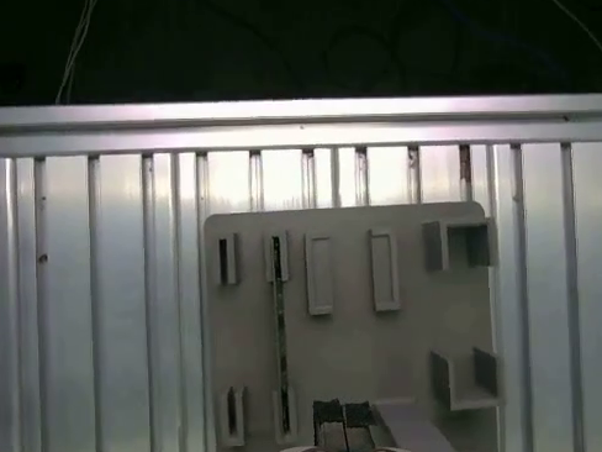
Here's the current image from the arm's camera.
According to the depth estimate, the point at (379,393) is 0.35 m from the camera.
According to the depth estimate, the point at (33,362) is 0.36 m from the camera.
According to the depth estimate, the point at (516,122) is 0.37 m from the camera.
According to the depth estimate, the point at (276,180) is 0.37 m from the camera.
